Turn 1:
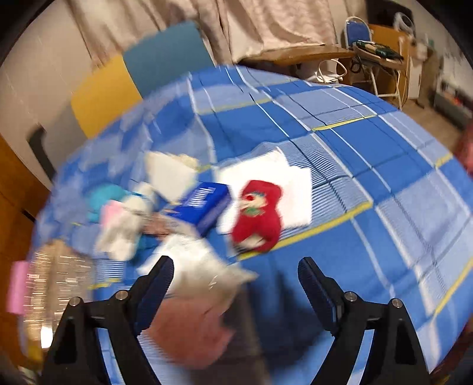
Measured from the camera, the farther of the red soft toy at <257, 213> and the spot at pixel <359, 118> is the spot at pixel <359, 118>.
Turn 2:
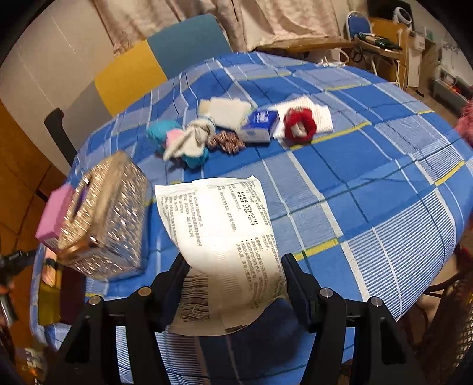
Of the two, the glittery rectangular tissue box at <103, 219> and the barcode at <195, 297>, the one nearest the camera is the barcode.
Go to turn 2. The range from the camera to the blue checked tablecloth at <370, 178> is 17.9 cm.
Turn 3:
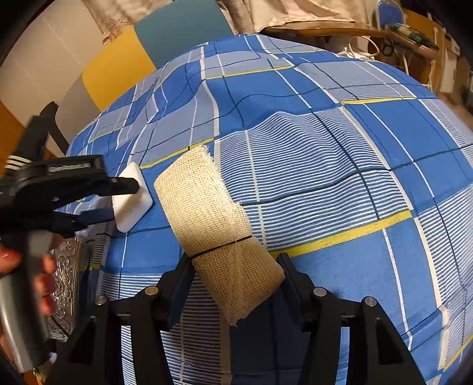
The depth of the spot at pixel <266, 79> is 24.2 cm.
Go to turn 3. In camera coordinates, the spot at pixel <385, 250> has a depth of 9.6 cm.
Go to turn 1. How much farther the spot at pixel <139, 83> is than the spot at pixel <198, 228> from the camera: 43.5 cm.
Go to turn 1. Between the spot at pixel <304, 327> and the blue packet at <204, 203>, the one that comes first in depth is the spot at pixel <304, 327>.
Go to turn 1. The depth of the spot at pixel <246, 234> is 15.0 cm.
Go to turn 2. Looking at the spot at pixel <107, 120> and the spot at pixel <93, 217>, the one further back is the spot at pixel <107, 120>.
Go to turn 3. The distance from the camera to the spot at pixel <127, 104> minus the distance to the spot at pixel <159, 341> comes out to 49.0 cm.
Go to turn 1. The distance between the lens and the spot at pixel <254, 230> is 14.7 cm.
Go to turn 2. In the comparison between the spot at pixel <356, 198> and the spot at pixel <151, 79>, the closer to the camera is the spot at pixel <356, 198>.
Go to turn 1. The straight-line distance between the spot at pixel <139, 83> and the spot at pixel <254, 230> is 89.1 cm.
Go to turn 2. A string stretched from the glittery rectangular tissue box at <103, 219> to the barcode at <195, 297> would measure 14.7 cm.
